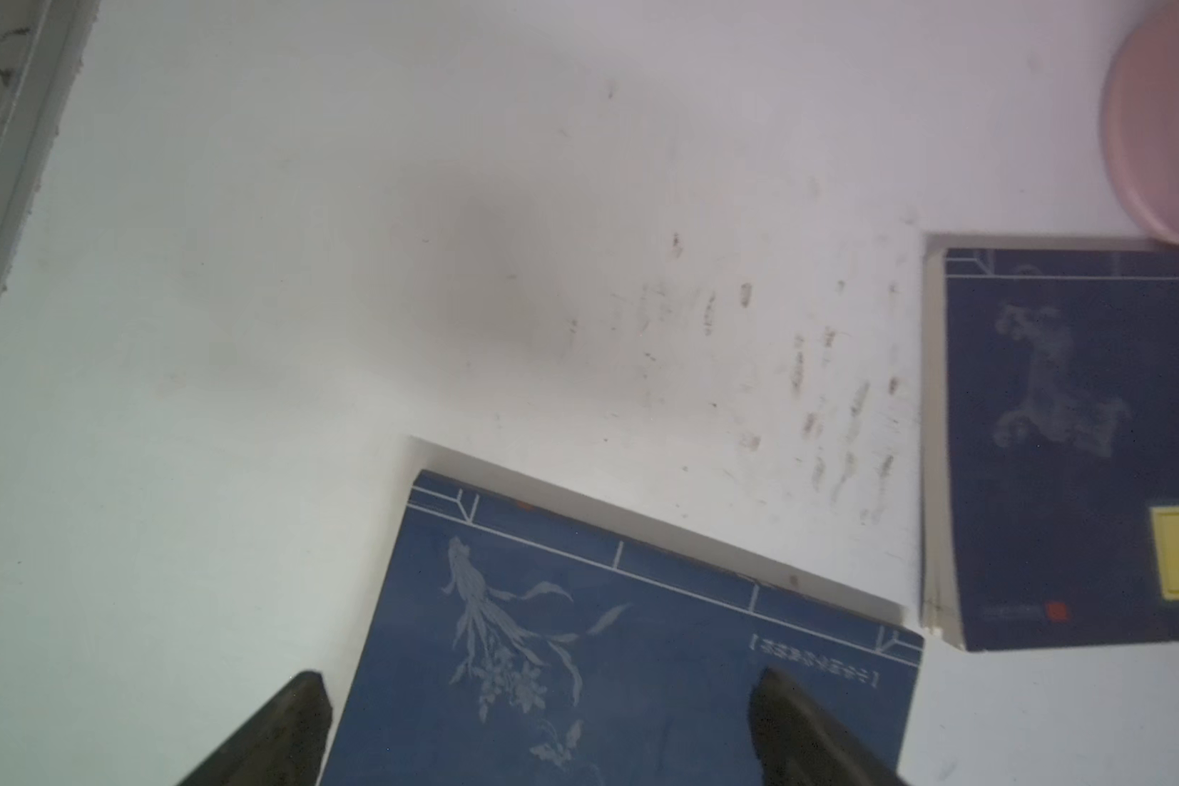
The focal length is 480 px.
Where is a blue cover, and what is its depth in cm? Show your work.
Location: (1090, 343)
Opposite edges: (1090, 251), (1090, 643)
Size in the image = 643 - 251 = 392 px
Real size ≈ 13.0 cm
Distance = focal length * real size / size in the image = 480 * 13.0 / 392 = 15.9 cm
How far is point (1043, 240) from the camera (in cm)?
17.9
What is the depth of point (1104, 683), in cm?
18.7
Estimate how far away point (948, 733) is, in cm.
18.2
